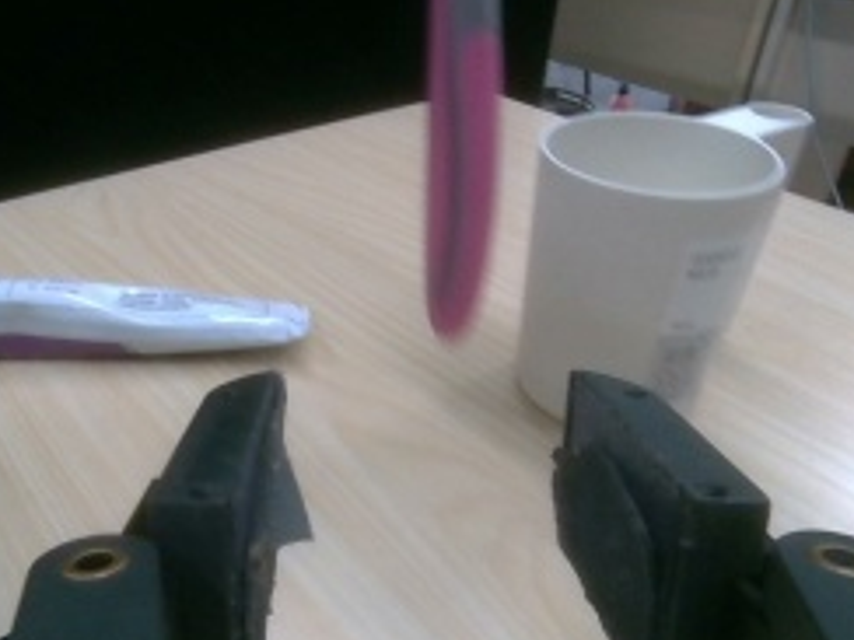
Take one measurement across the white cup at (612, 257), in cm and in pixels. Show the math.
Actual size ≈ 6.8 cm
Endpoints: (531, 249), (750, 271)
Size in pixels = √((750 − 531)² + (271 − 249)²) = 220 px
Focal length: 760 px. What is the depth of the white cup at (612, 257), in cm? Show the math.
Depth = focal length × actual size / size in pixels = 760 × 6.8 / 220 = 23.5 cm
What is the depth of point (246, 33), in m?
0.78
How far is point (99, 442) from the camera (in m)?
0.27
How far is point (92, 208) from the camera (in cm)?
42.6
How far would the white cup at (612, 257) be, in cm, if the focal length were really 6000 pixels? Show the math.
Depth = focal length × actual size / size in pixels = 6000 × 6.8 / 220 = 185.5 cm
